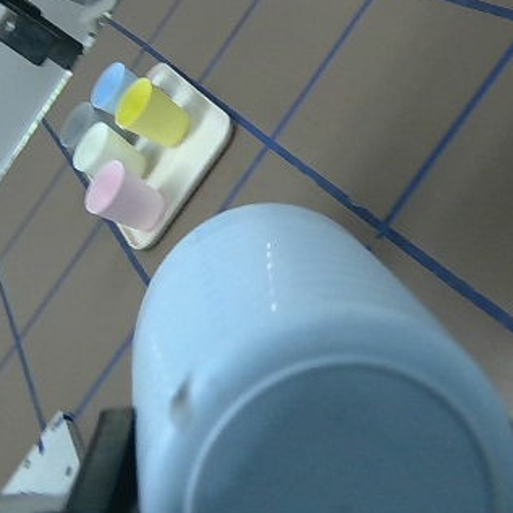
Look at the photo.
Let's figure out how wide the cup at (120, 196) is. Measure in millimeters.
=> Close to 68 millimeters.
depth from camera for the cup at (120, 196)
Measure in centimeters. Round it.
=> 97 centimeters or so.
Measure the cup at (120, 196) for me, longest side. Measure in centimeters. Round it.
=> Probably 10 centimeters.
